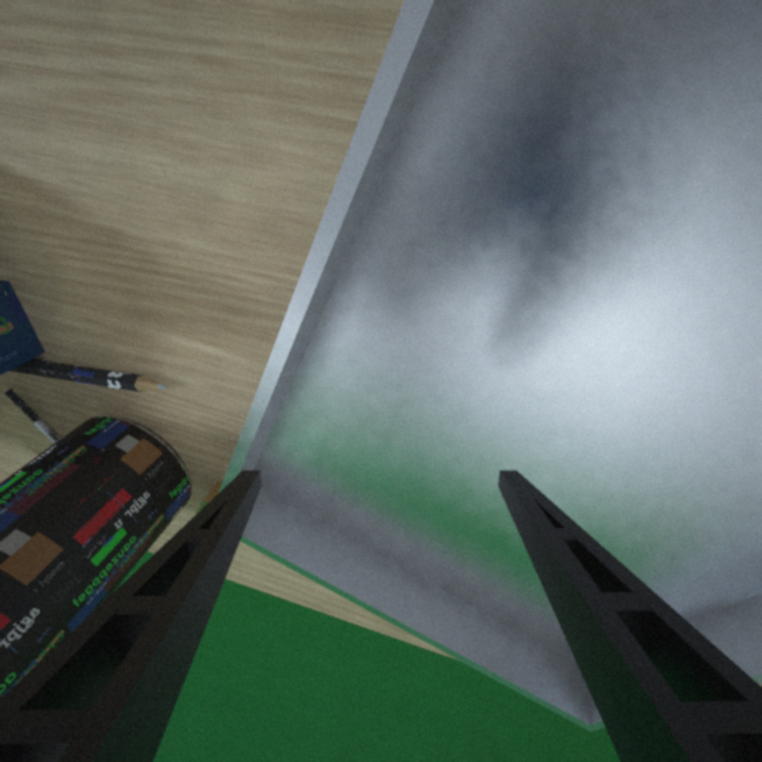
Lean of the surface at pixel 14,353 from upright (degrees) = 0
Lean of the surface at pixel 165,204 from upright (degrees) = 90
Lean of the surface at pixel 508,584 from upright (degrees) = 90
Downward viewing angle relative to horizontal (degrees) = 54
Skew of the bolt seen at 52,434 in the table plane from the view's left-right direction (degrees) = 61
